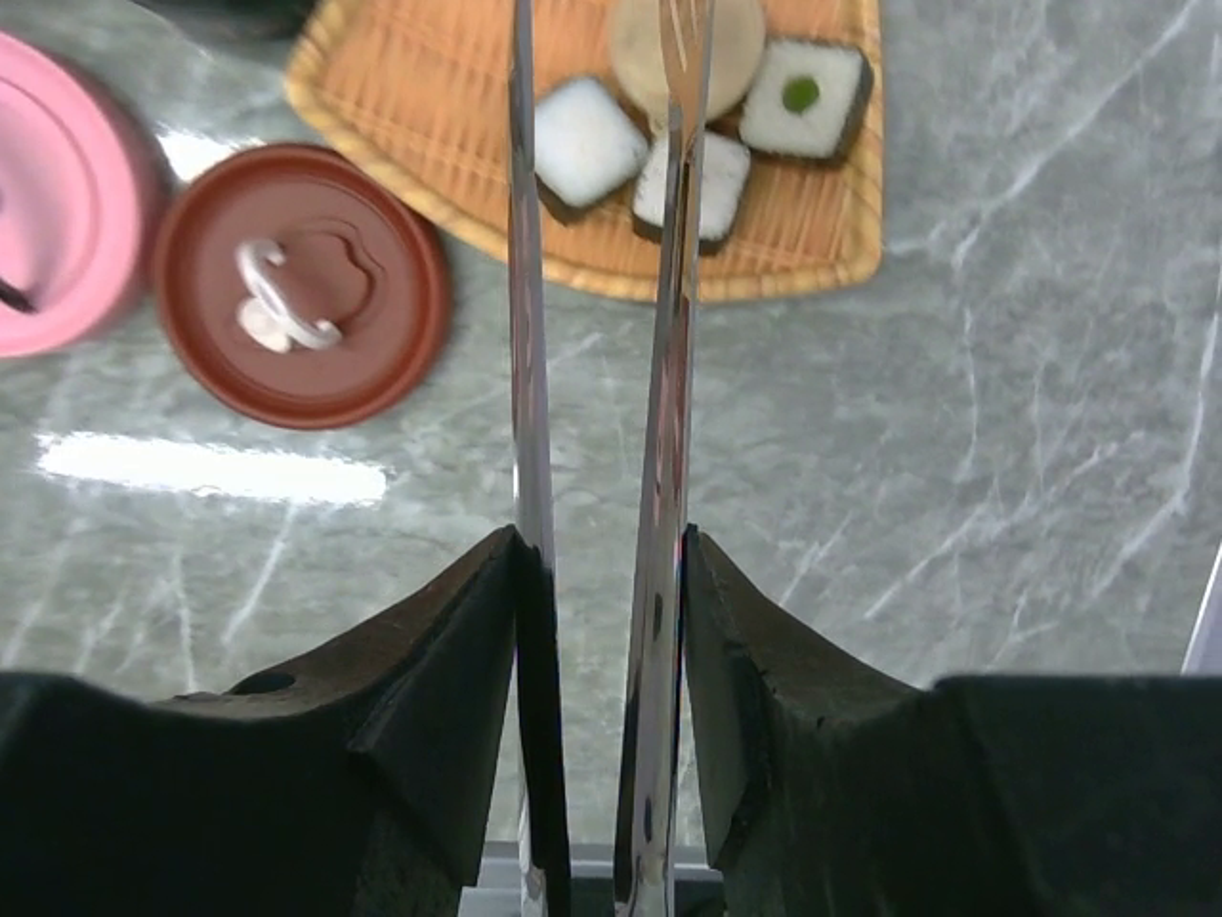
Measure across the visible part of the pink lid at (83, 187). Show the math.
Real size ≈ 9.7 cm
Edges: (83, 77), (83, 337)
Apparent size = 337 − 77 = 260 px
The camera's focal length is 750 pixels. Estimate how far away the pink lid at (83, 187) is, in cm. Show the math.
Depth = focal length × real size ÷ apparent size = 750 × 9.7 ÷ 260 = 28.0 cm
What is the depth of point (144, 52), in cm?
29.1
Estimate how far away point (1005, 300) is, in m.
0.353
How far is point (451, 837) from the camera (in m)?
0.094
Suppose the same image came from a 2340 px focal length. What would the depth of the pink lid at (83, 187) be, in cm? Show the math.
Depth = focal length × real size ÷ apparent size = 2340 × 9.7 ÷ 260 = 87.3 cm
